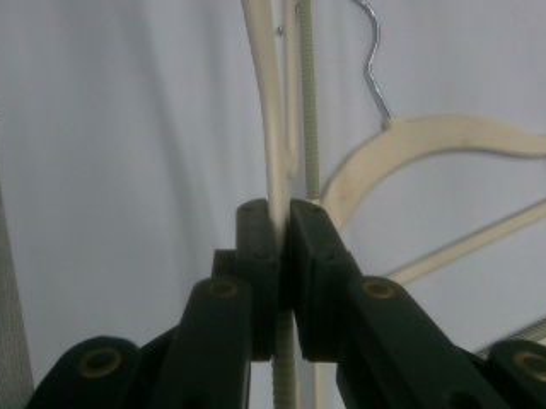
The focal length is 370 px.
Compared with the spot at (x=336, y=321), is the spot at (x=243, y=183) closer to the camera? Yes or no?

no

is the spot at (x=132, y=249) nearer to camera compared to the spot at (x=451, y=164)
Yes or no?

yes

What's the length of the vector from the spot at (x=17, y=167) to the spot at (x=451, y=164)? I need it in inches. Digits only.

8.3

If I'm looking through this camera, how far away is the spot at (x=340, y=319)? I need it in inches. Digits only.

2.9

